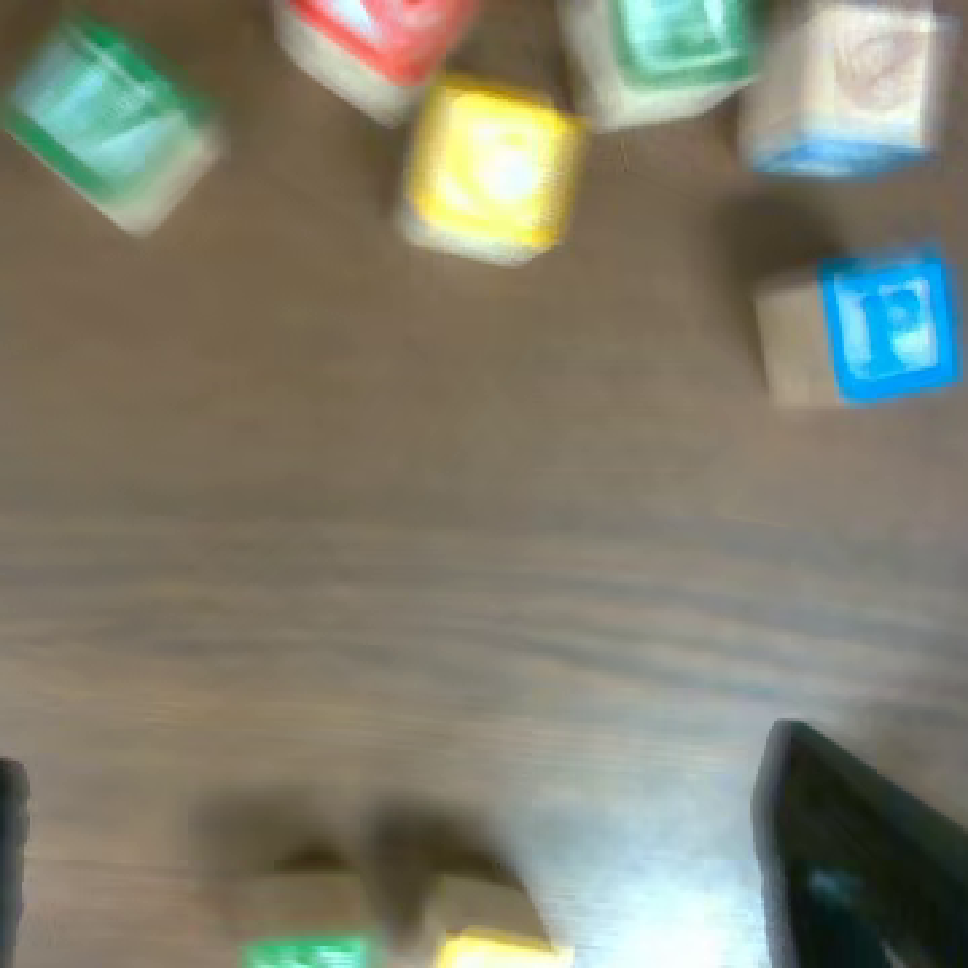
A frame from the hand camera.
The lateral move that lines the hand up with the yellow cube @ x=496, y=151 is 0.033 metres right.
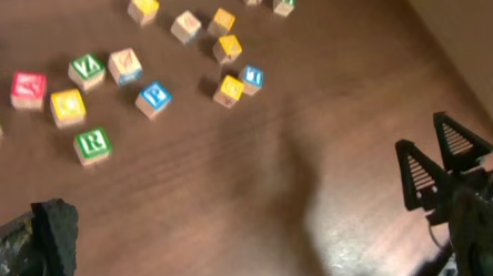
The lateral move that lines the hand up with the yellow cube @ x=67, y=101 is 0.213 metres left.
